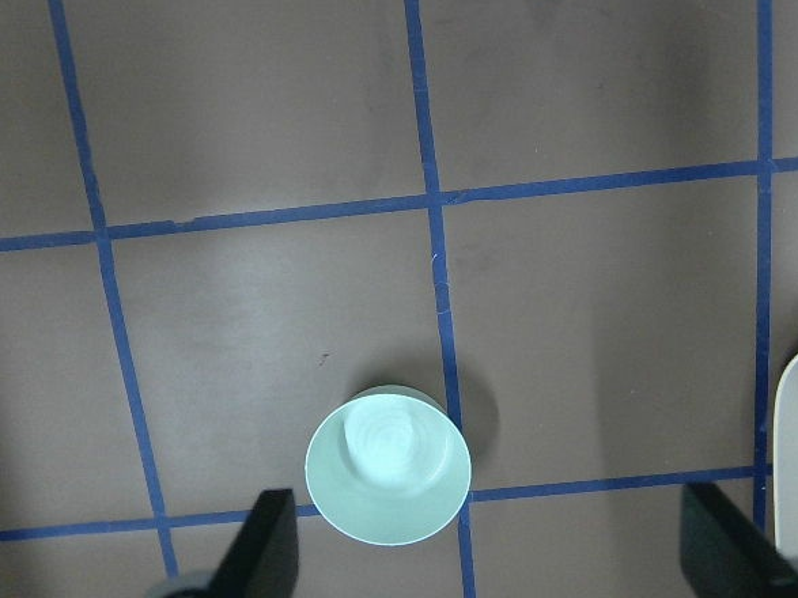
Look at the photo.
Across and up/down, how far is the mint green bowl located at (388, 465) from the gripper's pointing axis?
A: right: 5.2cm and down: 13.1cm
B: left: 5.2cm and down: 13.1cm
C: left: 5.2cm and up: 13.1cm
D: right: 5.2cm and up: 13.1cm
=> B
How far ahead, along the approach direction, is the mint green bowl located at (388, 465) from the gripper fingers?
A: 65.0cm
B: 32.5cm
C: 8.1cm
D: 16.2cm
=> B
